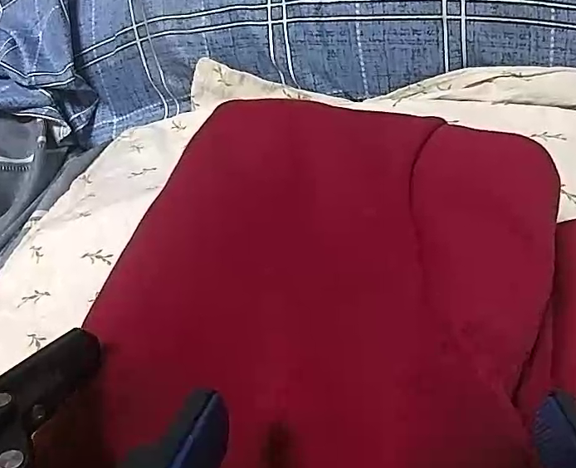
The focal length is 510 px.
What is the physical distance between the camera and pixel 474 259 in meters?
0.16

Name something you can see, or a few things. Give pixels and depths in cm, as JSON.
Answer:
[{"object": "dark red cloth", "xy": [335, 323], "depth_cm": 16.0}]

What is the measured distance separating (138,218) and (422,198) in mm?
216

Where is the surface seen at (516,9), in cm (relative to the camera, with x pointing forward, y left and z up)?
(33.8, -16.8, 17.7)

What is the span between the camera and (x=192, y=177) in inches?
9.39

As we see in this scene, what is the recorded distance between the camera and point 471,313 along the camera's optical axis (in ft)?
0.47

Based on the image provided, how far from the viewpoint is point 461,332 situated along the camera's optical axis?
140 mm

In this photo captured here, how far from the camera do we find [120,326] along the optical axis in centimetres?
18.2

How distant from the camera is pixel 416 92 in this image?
402 millimetres

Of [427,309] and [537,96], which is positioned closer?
[427,309]

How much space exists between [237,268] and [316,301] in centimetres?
3.6

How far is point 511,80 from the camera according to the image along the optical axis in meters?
0.35

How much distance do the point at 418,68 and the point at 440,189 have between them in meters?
0.24

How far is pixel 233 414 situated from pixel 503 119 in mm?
293

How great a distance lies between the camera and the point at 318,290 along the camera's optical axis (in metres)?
0.17

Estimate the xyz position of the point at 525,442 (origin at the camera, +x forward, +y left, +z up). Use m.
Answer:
(0.109, -0.058, -0.052)

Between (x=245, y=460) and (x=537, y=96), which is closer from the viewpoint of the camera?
(x=245, y=460)

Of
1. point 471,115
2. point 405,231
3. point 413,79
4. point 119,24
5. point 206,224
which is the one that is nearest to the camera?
point 405,231
